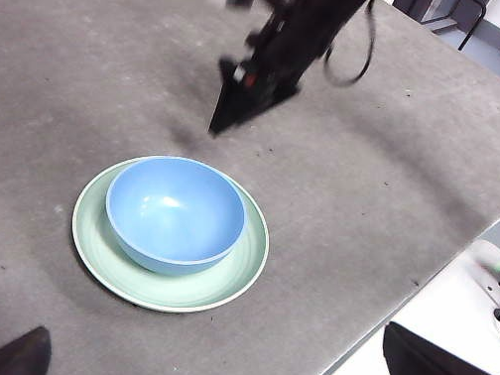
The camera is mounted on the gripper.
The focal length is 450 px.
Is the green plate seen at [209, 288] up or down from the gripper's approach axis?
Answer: Down.
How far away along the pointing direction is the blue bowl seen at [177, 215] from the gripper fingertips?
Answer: 36cm.
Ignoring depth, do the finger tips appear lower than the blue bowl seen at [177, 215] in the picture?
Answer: Yes.
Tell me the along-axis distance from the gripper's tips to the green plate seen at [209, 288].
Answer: 29cm.
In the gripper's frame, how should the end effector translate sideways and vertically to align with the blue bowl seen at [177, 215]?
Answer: 5cm left / 9cm down.
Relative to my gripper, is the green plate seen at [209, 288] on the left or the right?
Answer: Left.
